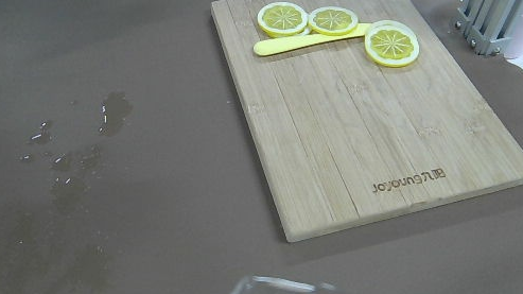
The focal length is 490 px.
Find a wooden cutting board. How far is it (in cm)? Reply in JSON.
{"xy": [363, 141], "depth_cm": 47.1}
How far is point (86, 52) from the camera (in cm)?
58.6
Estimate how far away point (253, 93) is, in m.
0.51
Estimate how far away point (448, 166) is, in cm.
45.1
